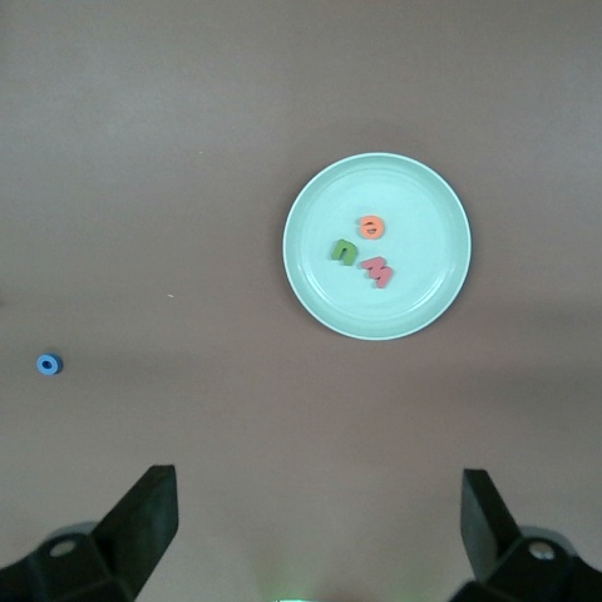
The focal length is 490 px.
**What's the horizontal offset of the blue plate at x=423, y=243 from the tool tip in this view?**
From here, 9 cm right.

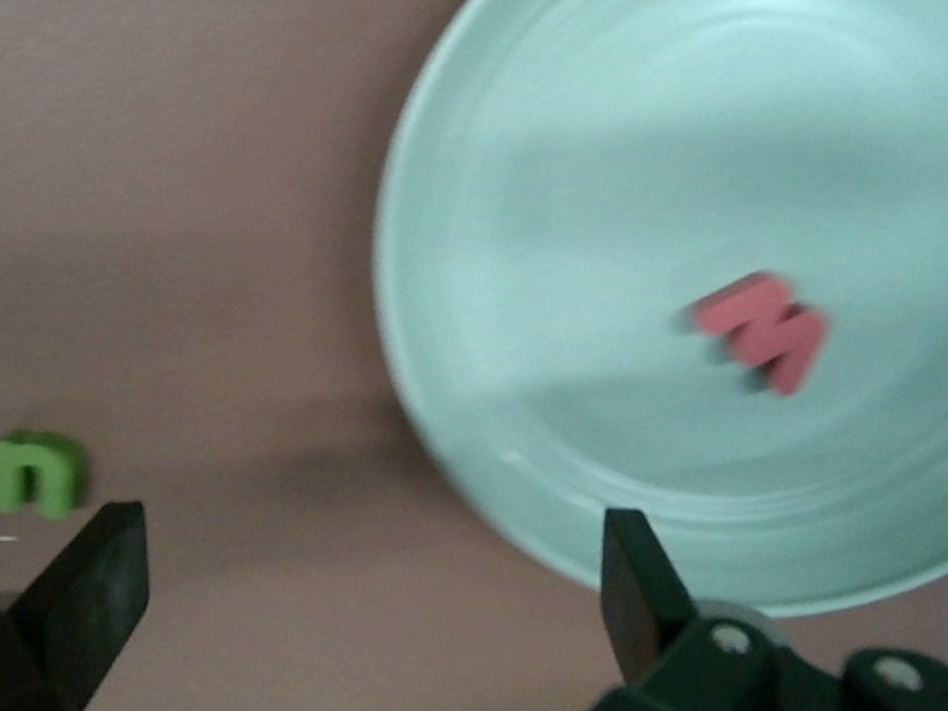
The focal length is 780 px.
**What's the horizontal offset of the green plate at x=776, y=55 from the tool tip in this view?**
From here, 10 cm right.

